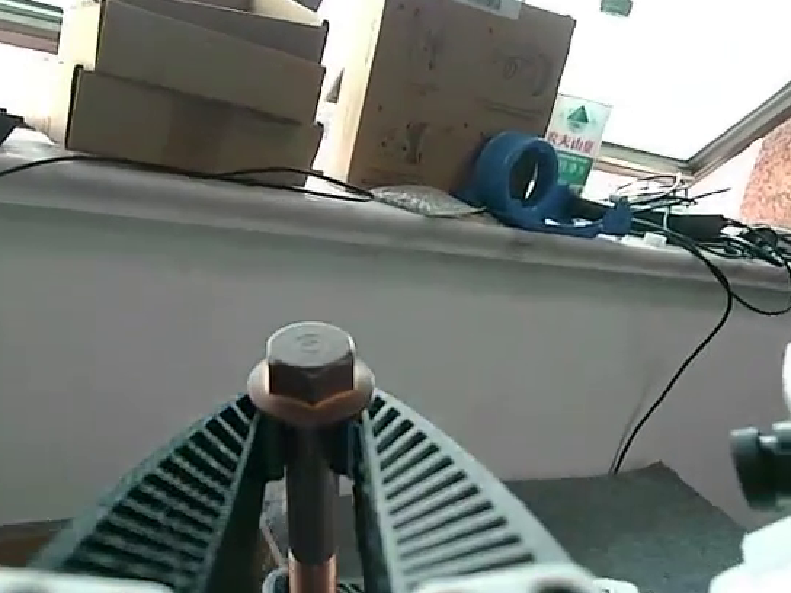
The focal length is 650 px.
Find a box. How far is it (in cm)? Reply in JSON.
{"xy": [455, 63], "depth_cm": 53.5}
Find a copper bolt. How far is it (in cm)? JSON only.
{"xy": [310, 382], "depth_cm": 10.5}
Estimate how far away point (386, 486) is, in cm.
8.8
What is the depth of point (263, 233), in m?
0.466
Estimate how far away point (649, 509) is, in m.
0.667
